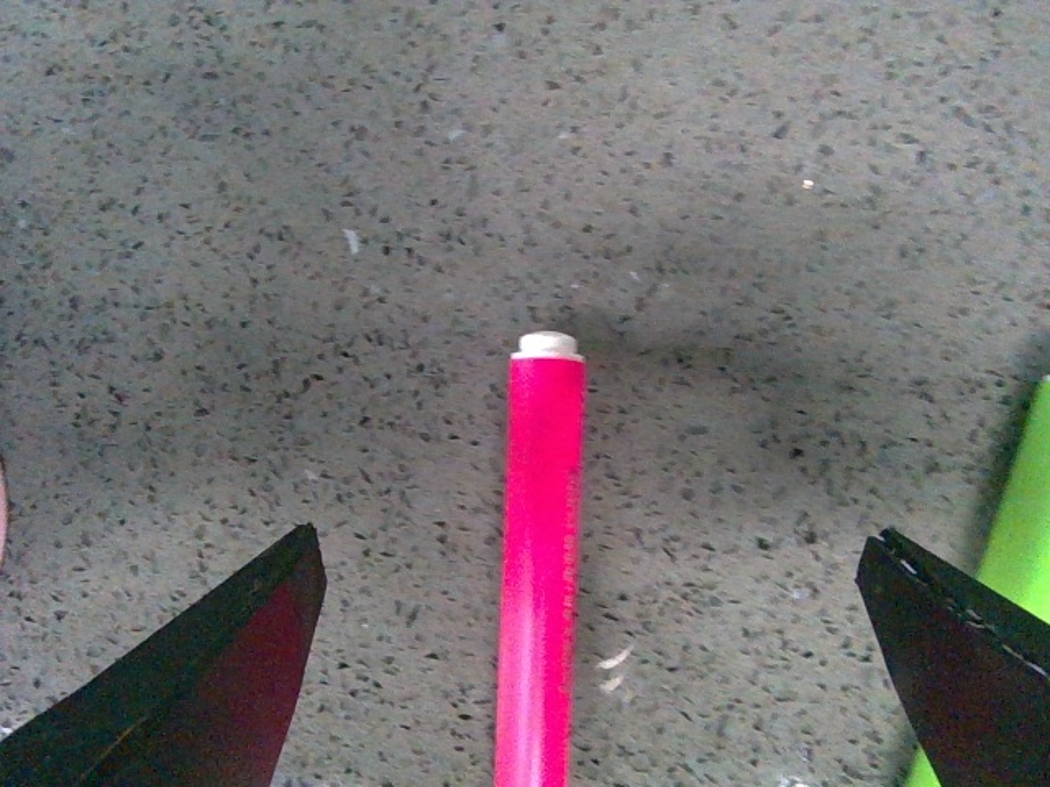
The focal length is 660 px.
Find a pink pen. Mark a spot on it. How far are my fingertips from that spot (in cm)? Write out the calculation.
Where the fingertips would meet: pixel (576, 548), depth ~ 10.0 cm
Pink pen: pixel (548, 373), depth ~ 13.1 cm
Ahead = object depth - fingertip depth = 13.1 - 10.0 = 3.1 cm
Right of the fingertips ~ -0.3 cm
Down from the fingertips ~ -2.8 cm
Straight-line distance = sqrt(ahead**2 + right**2 + down**2) = sqrt(3.1**2 + (-0.3)**2 + (-2.8)**2) = 4.2 cm
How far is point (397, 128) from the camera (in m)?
0.150
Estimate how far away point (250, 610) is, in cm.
7.8
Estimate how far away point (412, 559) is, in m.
0.144
